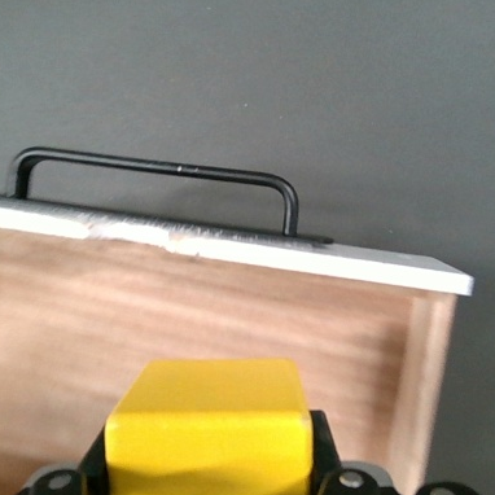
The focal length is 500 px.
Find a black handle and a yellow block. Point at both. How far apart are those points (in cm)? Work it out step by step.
Black handle: pixel (22, 166), depth ≈ 28.5 cm
Yellow block: pixel (209, 438), depth ≈ 11.9 cm
Offset across the image ≈ 15.3 cm
Depth offset = 28.5 - 11.9 = 16.6 cm
Total distance = sqrt(offset across the image^2 + depth offset^2) = sqrt(15.3^2 + 16.6^2) = 22.6 cm
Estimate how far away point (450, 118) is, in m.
0.378
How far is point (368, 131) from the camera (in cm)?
38.7
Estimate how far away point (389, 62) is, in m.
0.377
